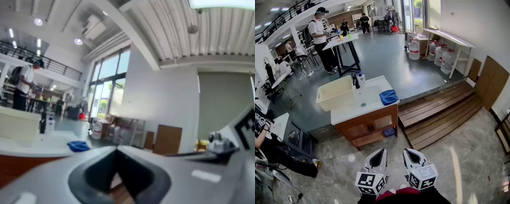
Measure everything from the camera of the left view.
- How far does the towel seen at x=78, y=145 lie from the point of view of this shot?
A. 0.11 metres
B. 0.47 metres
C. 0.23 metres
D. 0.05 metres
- B
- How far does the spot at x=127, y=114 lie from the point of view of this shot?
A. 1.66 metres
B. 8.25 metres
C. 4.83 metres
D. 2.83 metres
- D
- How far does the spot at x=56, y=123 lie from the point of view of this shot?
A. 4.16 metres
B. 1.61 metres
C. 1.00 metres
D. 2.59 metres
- D
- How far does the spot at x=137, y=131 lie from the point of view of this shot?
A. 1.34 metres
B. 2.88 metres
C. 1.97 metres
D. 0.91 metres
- C
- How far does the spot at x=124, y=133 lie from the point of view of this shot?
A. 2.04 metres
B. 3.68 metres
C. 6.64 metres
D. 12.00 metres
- A
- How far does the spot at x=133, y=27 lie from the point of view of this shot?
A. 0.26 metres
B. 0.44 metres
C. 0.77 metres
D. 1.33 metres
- D
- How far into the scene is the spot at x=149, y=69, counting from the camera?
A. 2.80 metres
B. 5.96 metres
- A
